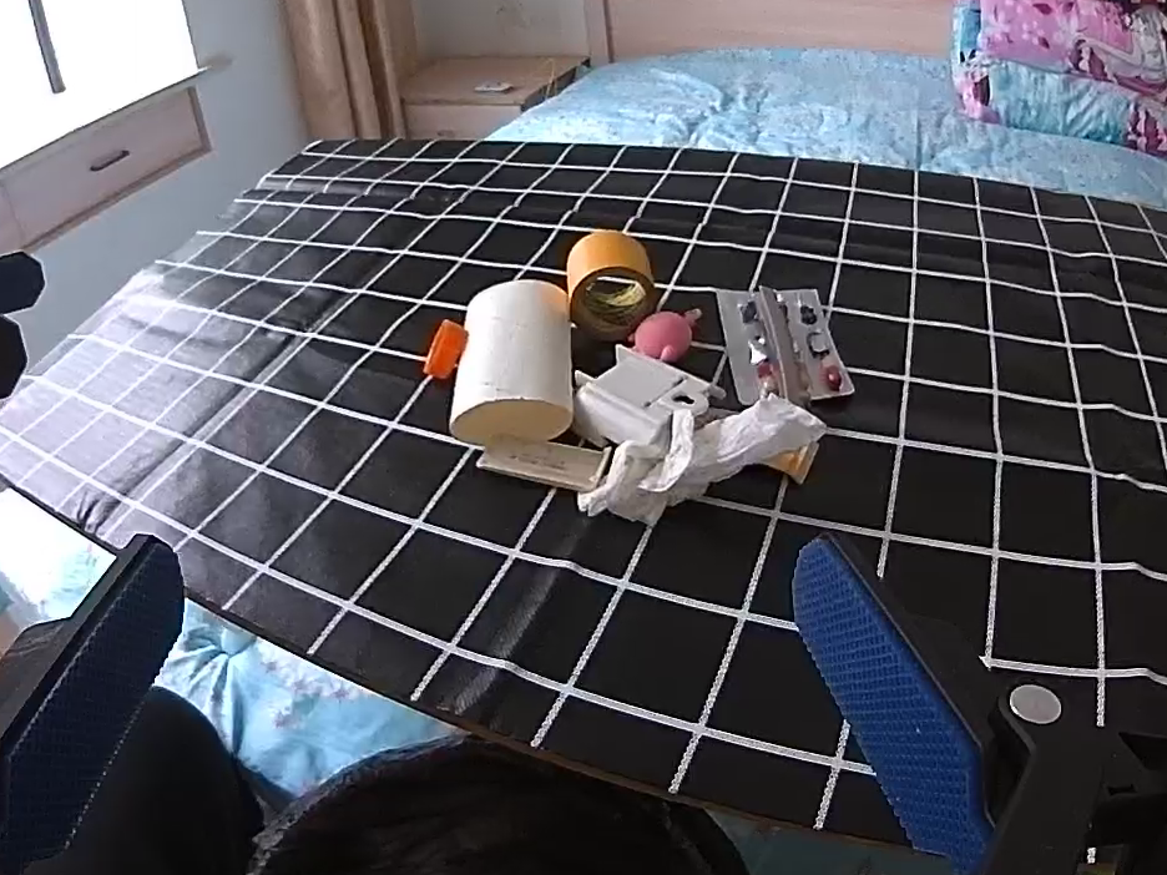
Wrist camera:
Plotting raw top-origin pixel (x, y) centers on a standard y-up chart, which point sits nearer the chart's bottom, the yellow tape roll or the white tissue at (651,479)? the yellow tape roll
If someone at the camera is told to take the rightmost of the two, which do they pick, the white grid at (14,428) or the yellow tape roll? the yellow tape roll
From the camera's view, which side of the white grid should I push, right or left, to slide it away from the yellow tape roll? right
